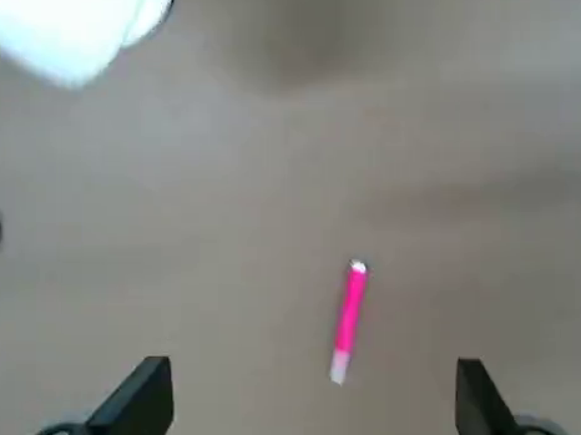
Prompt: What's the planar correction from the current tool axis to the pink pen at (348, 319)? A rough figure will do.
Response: 1 centimetre to the right, 11 centimetres down

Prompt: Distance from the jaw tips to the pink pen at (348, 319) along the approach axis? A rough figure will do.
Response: ~33 centimetres

